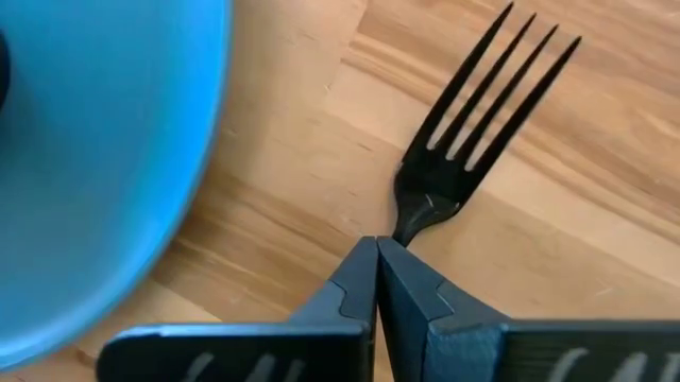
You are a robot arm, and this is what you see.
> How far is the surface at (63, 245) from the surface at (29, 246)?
1.6 cm
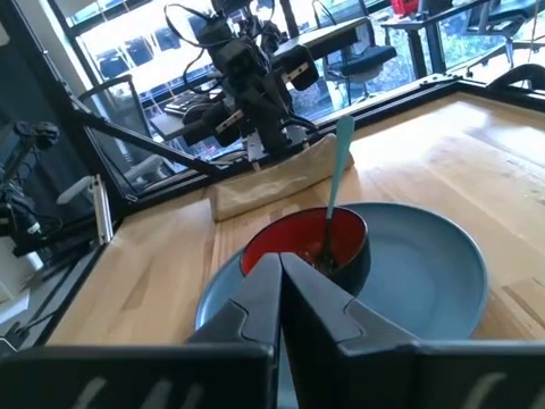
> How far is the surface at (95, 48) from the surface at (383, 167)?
342.3 cm
